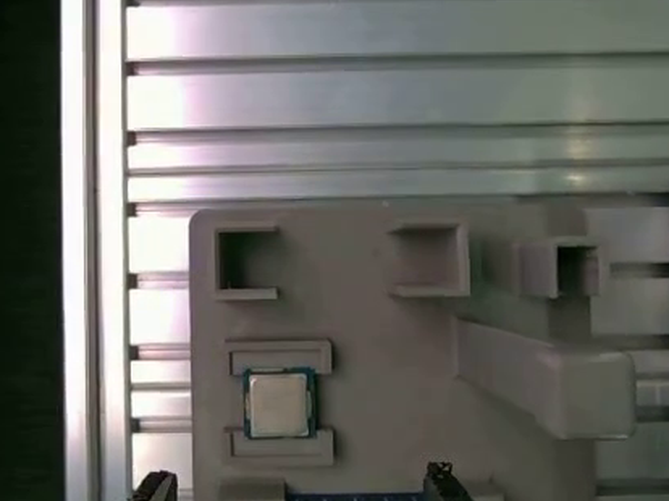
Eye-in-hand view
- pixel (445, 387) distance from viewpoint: 35.6 cm
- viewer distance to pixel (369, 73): 36.3 cm
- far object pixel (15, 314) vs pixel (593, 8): pixel (15, 314)
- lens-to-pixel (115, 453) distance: 34.5 cm
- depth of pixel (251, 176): 35.6 cm
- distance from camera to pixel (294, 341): 33.8 cm
